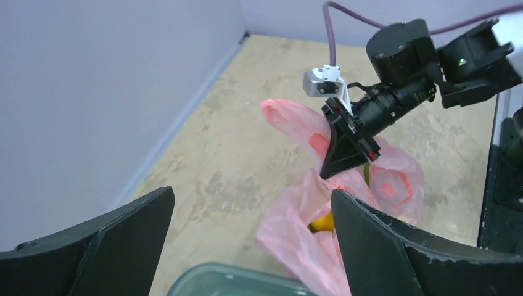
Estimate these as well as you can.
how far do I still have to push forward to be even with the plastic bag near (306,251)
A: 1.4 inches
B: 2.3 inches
A: 1.4 inches

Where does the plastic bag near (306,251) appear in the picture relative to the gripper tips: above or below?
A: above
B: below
B: below

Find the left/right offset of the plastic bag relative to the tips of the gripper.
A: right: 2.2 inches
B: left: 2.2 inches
A: right: 2.2 inches

